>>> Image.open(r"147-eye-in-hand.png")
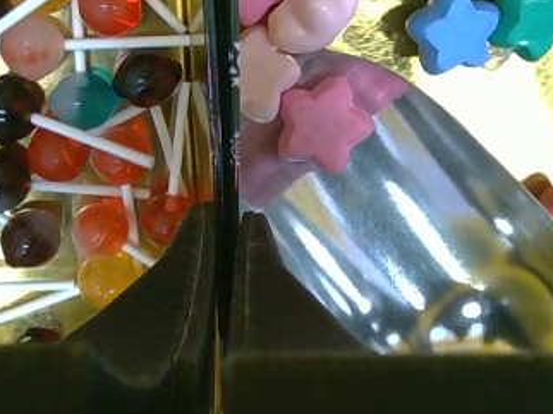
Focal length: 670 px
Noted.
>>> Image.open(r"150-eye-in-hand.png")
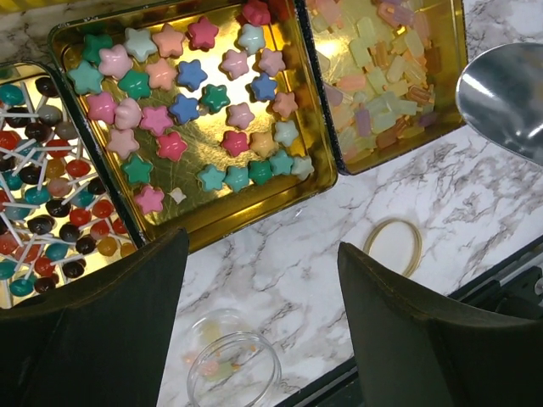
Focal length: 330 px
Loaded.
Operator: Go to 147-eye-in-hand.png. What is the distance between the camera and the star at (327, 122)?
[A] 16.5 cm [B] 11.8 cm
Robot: A
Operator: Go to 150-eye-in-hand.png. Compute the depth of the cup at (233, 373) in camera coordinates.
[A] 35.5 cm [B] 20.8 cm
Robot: A
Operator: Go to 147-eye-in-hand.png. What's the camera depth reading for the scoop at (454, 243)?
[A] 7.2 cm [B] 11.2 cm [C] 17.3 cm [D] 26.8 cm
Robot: C
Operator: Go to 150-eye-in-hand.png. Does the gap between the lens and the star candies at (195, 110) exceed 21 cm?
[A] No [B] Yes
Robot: B
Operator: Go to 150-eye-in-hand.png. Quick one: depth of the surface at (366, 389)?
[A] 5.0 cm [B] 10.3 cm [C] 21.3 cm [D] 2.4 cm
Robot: B
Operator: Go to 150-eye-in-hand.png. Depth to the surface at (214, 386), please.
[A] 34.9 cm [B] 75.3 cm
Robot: A
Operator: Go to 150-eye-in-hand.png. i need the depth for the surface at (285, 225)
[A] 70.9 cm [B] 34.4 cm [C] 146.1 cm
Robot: B
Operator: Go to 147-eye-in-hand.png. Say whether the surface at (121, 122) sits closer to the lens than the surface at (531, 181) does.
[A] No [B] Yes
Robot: B
